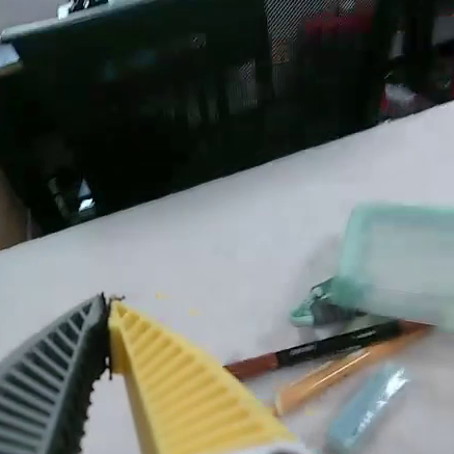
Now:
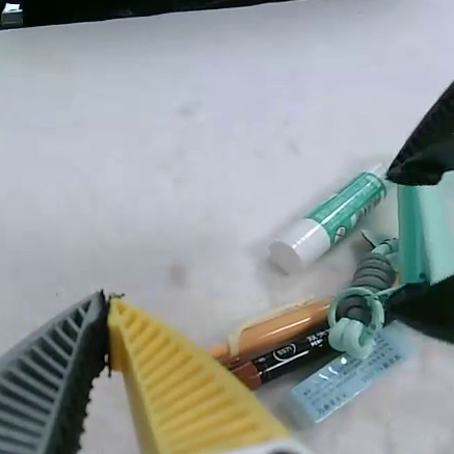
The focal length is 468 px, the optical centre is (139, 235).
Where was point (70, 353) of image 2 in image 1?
on the gripper
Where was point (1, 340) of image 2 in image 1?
[123, 436]
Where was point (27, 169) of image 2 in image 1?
hidden
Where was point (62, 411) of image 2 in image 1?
on the gripper
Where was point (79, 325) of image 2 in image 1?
on the gripper
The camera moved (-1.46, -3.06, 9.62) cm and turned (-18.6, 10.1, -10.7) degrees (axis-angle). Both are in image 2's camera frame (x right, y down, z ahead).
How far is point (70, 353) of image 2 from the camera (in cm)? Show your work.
Match in image 1: it moves with the camera, so can't triangulate
Estimated depth ≈ 11.2 cm
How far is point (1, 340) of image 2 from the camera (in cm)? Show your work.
Match in image 1: (123, 436)
Lens distortion: small
With the camera's turn undone = (123, 436) rotated by (18.6, -10.1, 10.7) degrees = (22, 263)
Disparity in y = 263 - 340 = -77 px
Pixels from centre = 263 - 235 = 28 px
Depth = (focal length × move down - pixels from centre × move ahead) / disparity = (468 × (-3.06) - 28 × 9.62) / (-77) = (-1432.08 - 269.36) / (-77) = -1701.44 / (-77) = 22.1 cm
